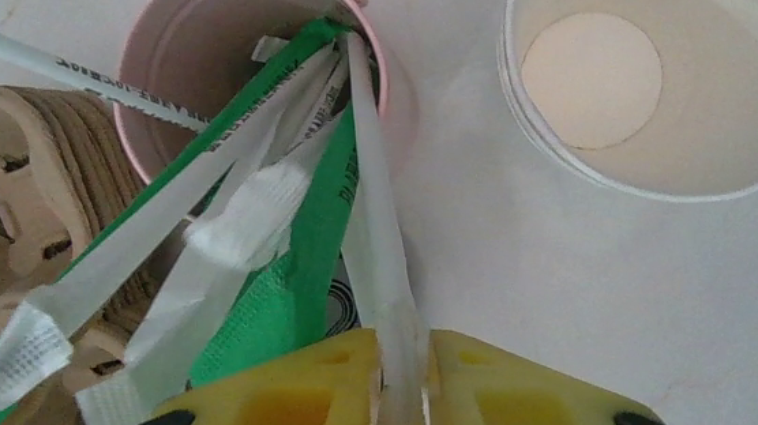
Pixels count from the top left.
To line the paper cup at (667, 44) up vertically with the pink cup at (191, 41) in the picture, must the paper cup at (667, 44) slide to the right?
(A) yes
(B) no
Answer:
(B) no
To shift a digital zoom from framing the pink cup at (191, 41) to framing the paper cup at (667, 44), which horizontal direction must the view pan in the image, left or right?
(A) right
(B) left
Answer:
(A) right
